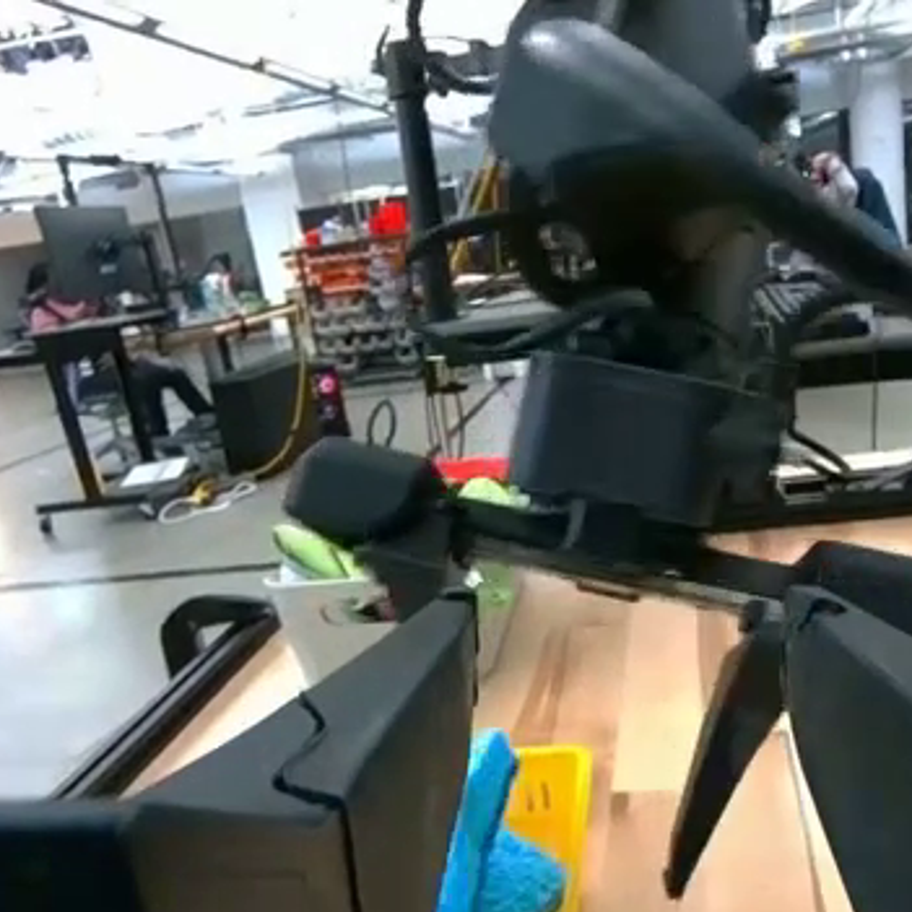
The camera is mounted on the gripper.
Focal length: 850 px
Q: My fingers vs the tray at (546, 793): how far apart, left to right?
A: Left 1.6 cm
Q: What is the projected distance from the fingertips to the tray at (546, 793) along the approach direction?
A: Approx. 18.6 cm
Q: From the hand camera, give the tray at (546, 793)'s vertical offset from the gripper centerline.
A: Down 18.8 cm
